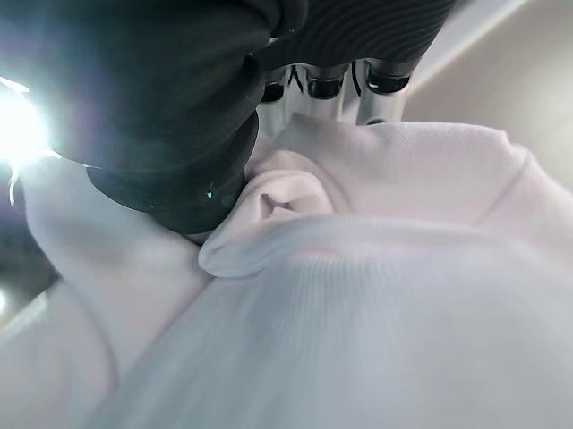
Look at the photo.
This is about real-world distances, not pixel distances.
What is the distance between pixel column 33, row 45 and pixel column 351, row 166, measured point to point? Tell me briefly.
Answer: About 7.7 centimetres.
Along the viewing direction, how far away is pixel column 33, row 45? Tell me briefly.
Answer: 3.3 centimetres or so.
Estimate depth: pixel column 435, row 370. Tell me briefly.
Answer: 7.8 centimetres, roughly.
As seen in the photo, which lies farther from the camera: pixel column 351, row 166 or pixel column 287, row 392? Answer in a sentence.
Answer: Pixel column 351, row 166 is the more distant one.
